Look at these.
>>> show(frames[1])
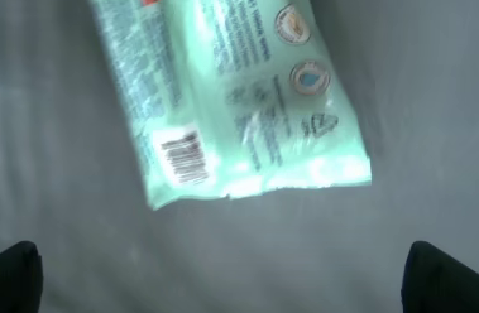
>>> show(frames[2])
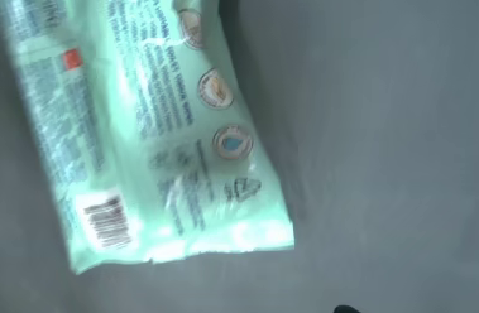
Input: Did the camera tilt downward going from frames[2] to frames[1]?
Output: Yes
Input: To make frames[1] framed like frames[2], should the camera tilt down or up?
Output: Up
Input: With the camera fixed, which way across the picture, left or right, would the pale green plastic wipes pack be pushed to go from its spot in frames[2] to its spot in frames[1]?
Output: Right
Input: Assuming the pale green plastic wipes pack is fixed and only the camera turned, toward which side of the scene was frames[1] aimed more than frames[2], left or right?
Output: Left
